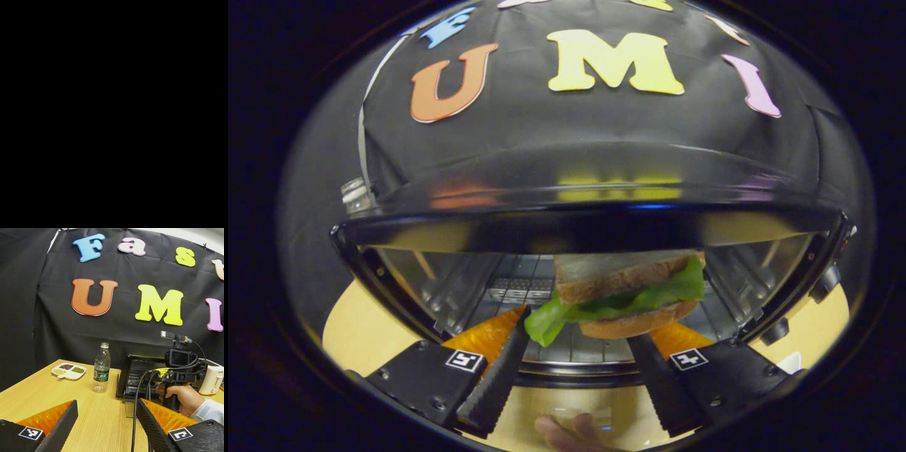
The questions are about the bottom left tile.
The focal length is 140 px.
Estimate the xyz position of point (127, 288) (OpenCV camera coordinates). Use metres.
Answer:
(0.108, -0.410, 0.873)

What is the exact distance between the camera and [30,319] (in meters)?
0.802

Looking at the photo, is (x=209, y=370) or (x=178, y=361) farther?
(x=209, y=370)

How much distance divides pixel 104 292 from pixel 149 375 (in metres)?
0.739

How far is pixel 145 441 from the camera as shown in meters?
0.235

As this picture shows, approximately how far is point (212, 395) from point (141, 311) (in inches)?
29.20

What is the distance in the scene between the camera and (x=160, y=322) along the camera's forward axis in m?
0.885

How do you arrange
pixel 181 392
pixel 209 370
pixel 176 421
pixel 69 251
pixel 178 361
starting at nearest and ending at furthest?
1. pixel 176 421
2. pixel 181 392
3. pixel 178 361
4. pixel 209 370
5. pixel 69 251

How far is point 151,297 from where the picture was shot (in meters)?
0.883

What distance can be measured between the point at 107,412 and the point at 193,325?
878 mm

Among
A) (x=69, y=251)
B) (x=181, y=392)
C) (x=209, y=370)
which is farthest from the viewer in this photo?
(x=69, y=251)

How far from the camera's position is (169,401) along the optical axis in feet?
0.895

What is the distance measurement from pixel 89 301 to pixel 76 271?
29.6cm

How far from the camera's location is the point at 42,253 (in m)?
0.731

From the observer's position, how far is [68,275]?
2.761ft

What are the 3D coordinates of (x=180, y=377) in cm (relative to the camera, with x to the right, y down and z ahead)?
(18.1, 11.0, 30.5)

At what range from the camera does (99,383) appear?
0.478 m

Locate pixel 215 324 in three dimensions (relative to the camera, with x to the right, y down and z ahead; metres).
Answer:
(0.818, -0.145, 0.816)

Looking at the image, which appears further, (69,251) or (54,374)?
(69,251)

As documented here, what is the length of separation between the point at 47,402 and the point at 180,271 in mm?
1258

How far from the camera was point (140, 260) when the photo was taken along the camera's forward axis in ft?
2.779

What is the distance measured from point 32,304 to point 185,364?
96.7 centimetres

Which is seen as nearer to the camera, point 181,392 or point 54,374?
point 181,392
